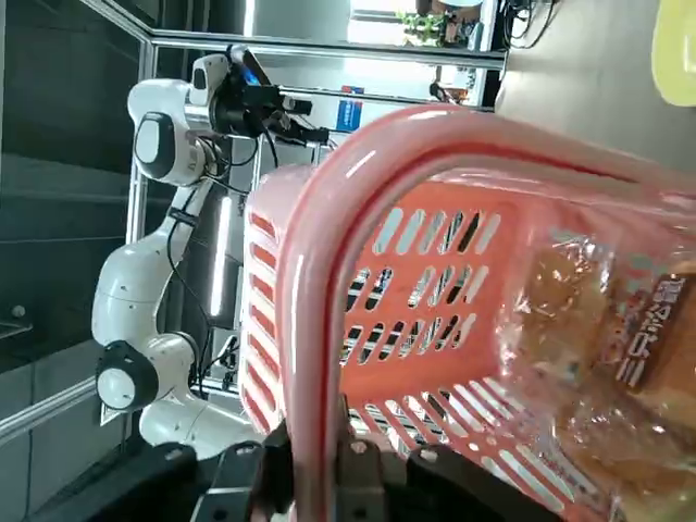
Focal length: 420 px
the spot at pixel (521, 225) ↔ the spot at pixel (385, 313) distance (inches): 3.9
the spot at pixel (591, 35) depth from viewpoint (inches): 22.1
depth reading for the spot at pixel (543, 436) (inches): 8.8
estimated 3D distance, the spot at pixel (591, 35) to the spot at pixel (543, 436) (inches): 22.3
